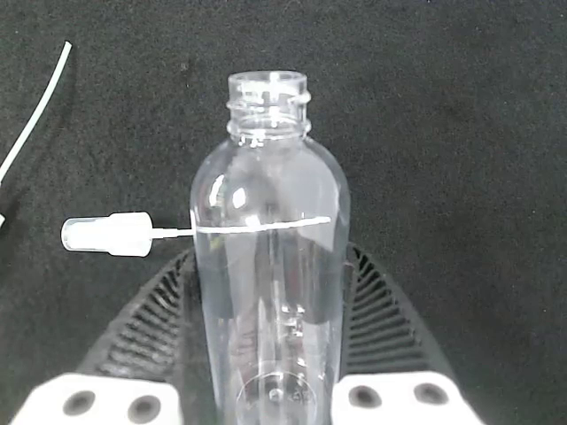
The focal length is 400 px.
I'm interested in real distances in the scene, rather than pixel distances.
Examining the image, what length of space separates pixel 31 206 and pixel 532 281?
27.0 cm

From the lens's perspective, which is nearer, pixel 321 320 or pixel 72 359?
pixel 321 320

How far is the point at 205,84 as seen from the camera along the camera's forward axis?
0.751 feet

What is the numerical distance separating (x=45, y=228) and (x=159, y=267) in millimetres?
68

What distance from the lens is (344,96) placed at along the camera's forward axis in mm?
225

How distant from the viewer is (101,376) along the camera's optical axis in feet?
0.311

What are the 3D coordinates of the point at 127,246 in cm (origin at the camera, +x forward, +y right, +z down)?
(20.5, -7.7, 2.0)

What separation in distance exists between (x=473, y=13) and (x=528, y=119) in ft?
0.221

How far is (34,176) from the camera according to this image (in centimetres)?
22.6

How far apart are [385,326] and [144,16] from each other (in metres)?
0.219

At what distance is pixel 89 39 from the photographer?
0.771 ft

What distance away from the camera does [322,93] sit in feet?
0.741

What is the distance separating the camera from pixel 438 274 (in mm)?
210

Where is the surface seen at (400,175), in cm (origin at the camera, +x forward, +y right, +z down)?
(21.8, 6.6, -1.7)

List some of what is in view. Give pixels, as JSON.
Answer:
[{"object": "clear bottle", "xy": [270, 257]}]

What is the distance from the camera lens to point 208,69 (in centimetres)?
23.0

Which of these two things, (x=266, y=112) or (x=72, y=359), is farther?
(x=72, y=359)
